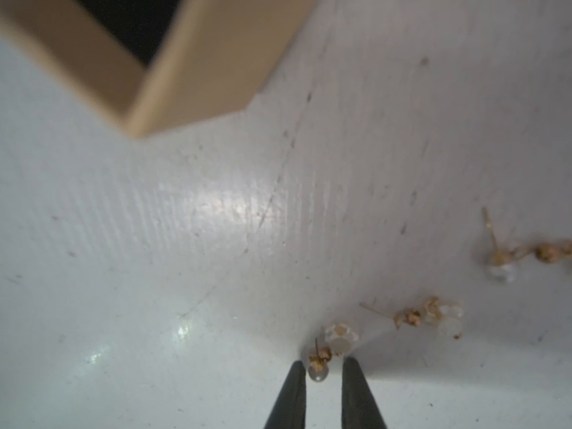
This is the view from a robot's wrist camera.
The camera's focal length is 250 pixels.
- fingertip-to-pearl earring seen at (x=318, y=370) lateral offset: 0.2 cm right
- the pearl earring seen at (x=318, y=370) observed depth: 9.2 cm
